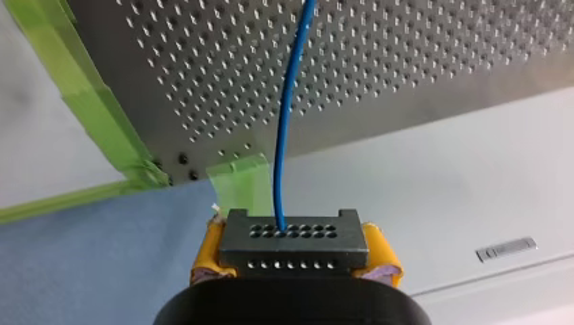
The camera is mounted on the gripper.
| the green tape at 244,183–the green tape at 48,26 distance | 25 centimeters |
